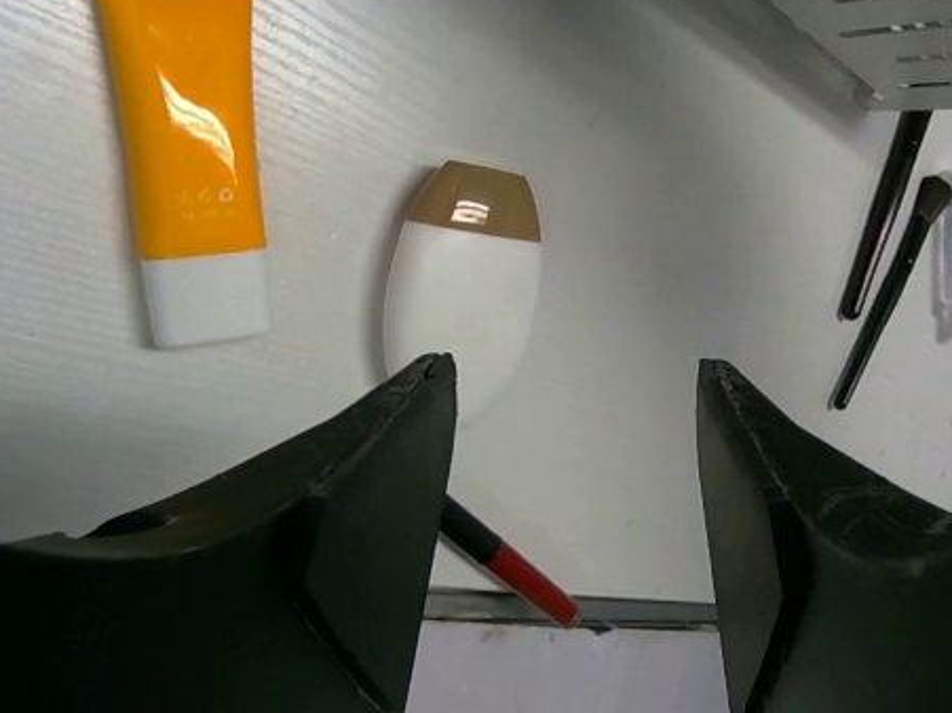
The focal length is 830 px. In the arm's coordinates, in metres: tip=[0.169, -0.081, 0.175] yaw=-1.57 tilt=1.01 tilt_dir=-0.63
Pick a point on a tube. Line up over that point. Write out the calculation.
Tube: pixel (176, 5)
Where the gripper would land: (260, 289)
Offset right in the image ≈ -0.018 m
Offset up in the image ≈ 0.084 m
Image right, in the arm's axes = (cos(yaw), sin(yaw)) = (cos(-1.57), sin(-1.57)) = (0.001, -1.000)
Image up, in the arm's axes = (-sin(yaw), cos(yaw)) = (1.000, 0.001)
Move = offset right * image right + offset up * image up = -0.018 * (0.001, -1.000) + 0.084 * (1.000, 0.001) = (0.084, 0.018) m
New position = tip + move = (0.169, -0.081) + (0.084, 0.018) = (0.253, -0.063) m
Distance to move = sqrt(0.084^2 + 0.018^2) = 0.086 m
Already lined up (within 0.02 m)? 0.086 >= 0.02, so no
